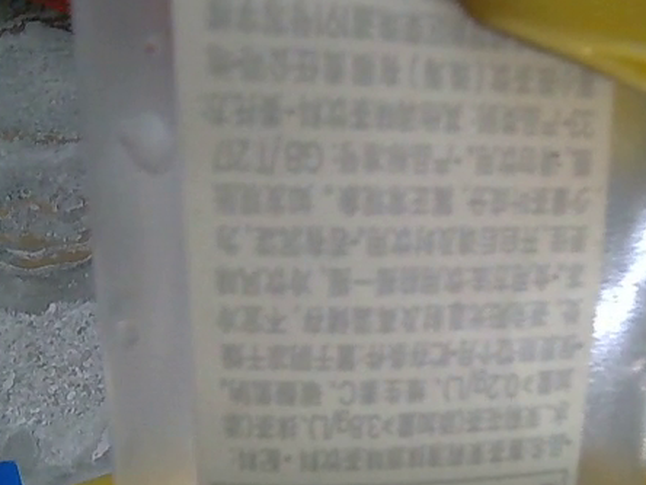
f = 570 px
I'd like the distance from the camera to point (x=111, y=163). Depth: 5.1 cm.
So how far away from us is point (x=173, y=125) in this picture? 4.7 cm, roughly.
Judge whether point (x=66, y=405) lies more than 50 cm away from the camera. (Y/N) N
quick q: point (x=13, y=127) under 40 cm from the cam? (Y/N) Y
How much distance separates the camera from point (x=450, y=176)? Depth: 4.7 cm.
